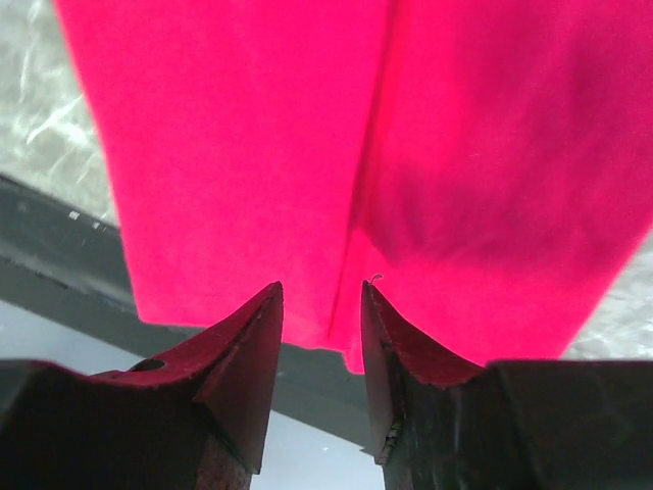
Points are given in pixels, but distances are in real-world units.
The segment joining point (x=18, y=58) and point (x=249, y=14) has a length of 10.5 centimeters.
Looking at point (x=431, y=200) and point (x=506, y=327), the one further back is point (x=506, y=327).
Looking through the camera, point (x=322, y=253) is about 19.5 centimeters away.
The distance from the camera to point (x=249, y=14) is 13.5 centimeters.
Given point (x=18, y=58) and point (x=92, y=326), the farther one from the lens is point (x=92, y=326).
